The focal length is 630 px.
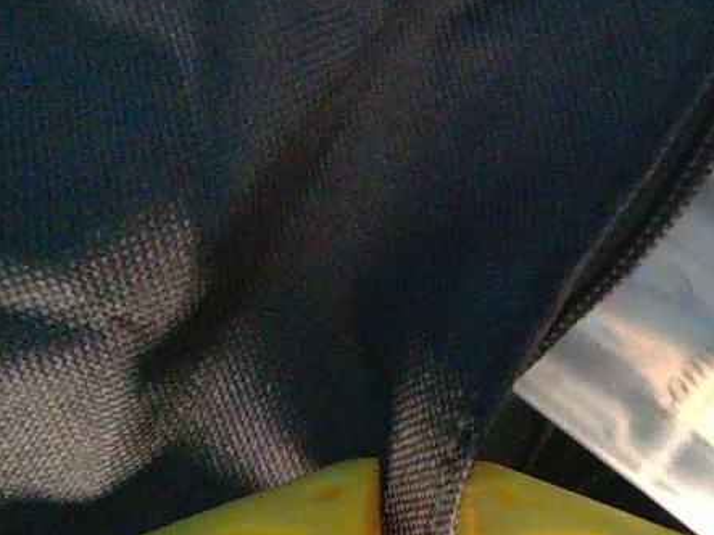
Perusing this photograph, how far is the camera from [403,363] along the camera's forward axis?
8.9cm

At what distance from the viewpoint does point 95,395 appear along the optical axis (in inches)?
3.67

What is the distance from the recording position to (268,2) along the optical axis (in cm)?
8.9

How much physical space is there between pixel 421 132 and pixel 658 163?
0.035 metres

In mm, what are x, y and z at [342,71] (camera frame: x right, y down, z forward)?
(-2, -29, 93)

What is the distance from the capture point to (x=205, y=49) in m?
0.088

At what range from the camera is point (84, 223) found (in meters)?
0.087

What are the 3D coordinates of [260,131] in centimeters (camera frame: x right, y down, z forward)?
(-1.4, -1.9, 9.1)

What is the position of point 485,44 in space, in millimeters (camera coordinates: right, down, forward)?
(20, -34, 93)

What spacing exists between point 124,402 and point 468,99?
6.8 centimetres

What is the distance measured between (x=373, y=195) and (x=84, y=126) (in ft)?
0.135

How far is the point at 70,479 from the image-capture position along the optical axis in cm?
9.8

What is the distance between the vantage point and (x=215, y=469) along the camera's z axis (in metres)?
0.099

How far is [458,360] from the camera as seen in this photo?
84mm

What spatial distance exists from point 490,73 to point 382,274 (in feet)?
0.113

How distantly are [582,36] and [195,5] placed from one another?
0.056 meters

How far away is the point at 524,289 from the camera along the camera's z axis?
3.29 inches
